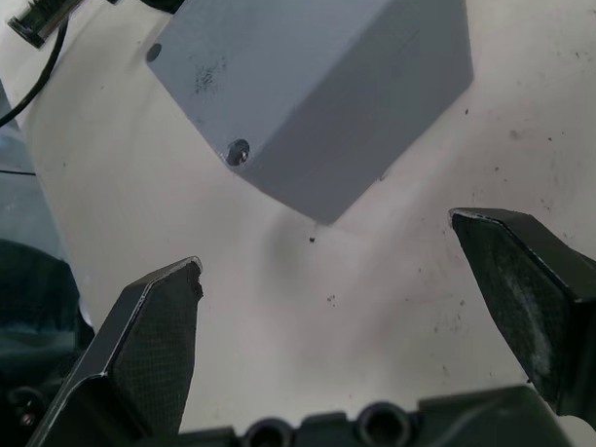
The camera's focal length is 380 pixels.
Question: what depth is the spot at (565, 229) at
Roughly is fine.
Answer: around 10 centimeters

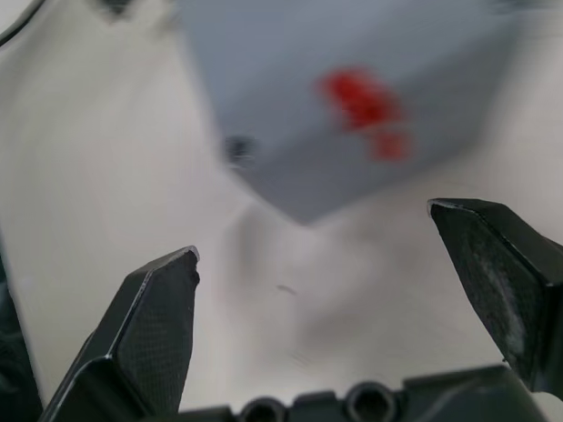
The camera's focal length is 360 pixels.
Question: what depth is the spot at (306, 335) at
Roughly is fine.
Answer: around 11 centimeters

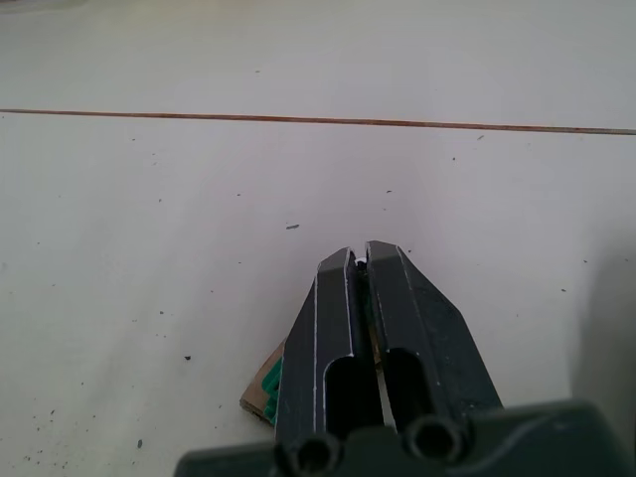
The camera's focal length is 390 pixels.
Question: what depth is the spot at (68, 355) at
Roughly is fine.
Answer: around 10 centimeters

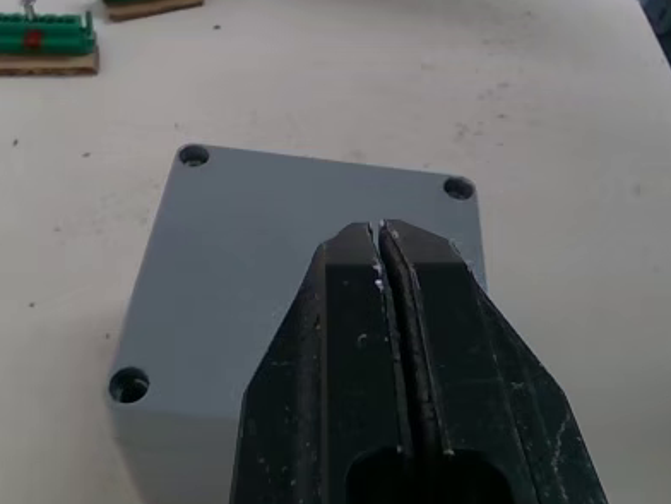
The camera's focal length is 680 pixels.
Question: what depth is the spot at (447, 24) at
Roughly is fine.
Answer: around 32 centimeters

